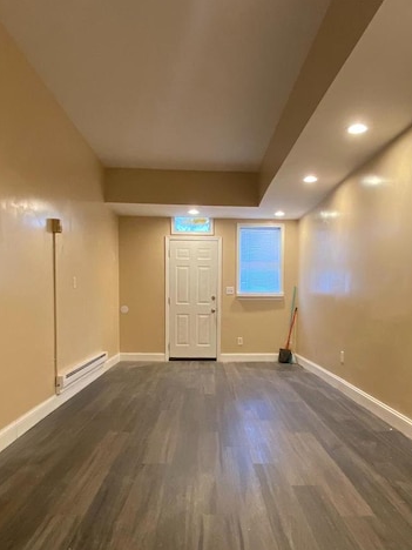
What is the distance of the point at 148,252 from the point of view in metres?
6.45

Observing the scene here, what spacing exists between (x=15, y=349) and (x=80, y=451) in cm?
86

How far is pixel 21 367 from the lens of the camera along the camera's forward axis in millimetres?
2848

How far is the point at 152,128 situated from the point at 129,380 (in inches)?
111

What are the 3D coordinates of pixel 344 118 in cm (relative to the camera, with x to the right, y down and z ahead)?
(99, -107, 295)

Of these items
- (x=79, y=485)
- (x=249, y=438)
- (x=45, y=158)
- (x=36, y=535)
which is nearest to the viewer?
(x=36, y=535)

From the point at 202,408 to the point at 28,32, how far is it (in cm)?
302

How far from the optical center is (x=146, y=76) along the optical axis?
3.37 meters

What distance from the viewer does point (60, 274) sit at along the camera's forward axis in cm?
372

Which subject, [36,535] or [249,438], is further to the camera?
[249,438]

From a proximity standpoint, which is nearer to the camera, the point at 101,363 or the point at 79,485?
the point at 79,485

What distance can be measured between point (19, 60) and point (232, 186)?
3.07 metres

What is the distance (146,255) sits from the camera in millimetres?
6444

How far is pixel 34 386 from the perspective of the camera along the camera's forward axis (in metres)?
3.05

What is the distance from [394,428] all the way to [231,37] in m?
2.97

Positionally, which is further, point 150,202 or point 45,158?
point 150,202

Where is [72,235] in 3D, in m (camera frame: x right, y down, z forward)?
(-1.33, -0.35, 4.15)

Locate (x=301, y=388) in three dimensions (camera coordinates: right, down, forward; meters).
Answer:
(1.08, 1.31, 4.31)

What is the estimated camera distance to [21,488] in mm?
1955

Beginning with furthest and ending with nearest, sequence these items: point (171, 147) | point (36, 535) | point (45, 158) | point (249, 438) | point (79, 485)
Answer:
point (171, 147)
point (45, 158)
point (249, 438)
point (79, 485)
point (36, 535)

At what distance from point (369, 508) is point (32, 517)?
1.54 metres

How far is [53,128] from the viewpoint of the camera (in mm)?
3716

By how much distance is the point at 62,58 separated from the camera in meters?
3.16
